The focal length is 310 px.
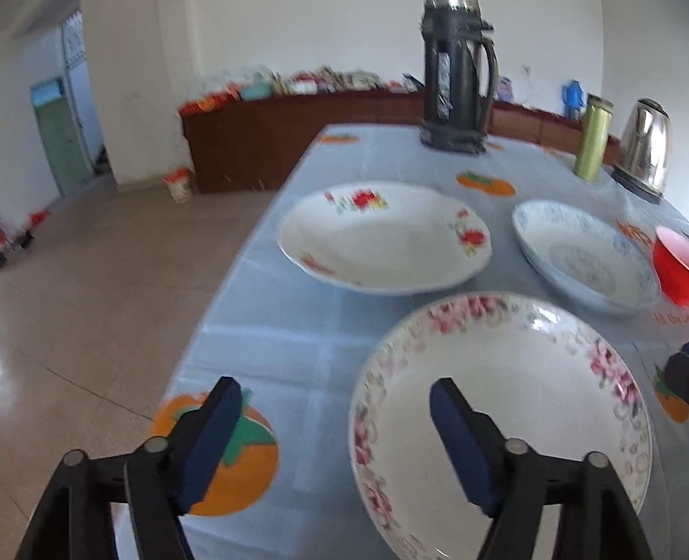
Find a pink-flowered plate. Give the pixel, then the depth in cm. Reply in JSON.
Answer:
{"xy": [509, 407], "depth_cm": 14.9}

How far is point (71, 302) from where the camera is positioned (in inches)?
60.64

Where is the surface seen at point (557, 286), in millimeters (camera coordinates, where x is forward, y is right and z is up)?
(209, 170, -2)

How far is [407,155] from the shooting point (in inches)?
19.70

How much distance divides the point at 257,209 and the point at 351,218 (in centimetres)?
210.8

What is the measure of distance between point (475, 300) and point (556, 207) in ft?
0.726

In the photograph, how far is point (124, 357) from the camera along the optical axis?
3.963 ft

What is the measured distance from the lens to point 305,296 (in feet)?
0.772

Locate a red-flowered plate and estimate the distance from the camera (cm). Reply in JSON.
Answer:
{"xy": [382, 244], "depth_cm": 28.0}

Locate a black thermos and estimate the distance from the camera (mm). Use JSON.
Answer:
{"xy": [455, 66], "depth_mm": 424}

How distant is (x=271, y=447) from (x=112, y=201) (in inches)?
159.04

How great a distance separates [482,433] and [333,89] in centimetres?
247.8

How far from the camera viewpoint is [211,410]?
8.2 cm

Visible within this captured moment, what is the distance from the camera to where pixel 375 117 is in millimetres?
1998

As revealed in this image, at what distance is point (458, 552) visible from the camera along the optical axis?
8.9 cm

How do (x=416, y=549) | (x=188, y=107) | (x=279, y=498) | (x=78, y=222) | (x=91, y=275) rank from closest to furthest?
(x=416, y=549) < (x=279, y=498) < (x=91, y=275) < (x=188, y=107) < (x=78, y=222)

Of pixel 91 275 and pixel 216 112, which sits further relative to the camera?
pixel 216 112

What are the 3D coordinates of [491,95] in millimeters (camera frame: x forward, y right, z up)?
(446, 266, 335)

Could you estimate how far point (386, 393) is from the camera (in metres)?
0.151
